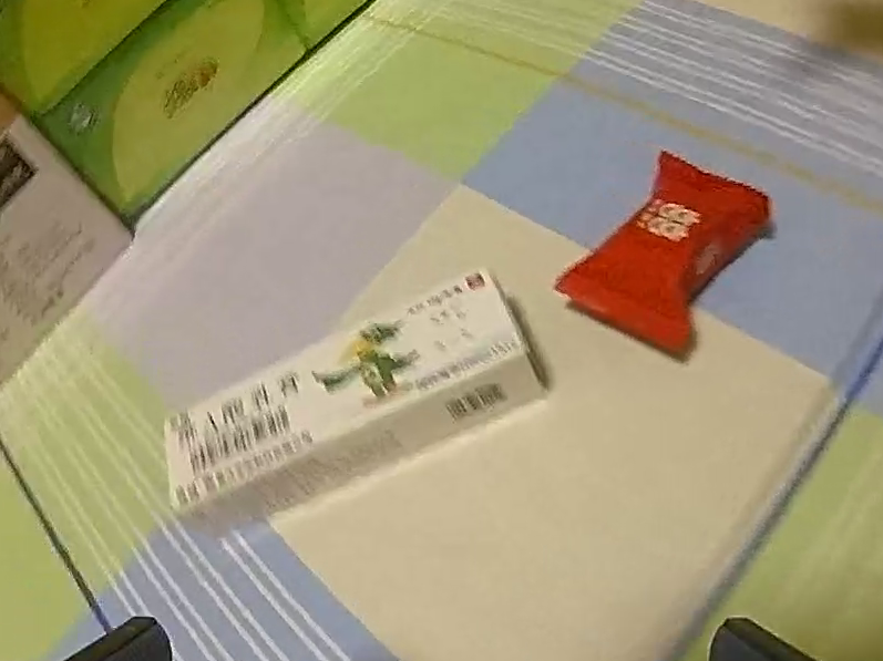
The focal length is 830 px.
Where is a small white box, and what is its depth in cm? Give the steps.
Position in the image: (443, 363)
Edges: (171, 489), (518, 329)
Size in the image = sqrt((518 - 171)^2 + (489 - 329)^2) = 382 px
True size: about 11.5 cm
Distance from the camera = focal length * true size / size in the image = 830 * 11.5 / 382 = 25.0 cm
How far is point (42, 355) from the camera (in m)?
0.329
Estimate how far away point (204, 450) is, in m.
0.244
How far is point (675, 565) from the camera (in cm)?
21.1
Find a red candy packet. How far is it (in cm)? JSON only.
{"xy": [695, 223], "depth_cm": 23.1}
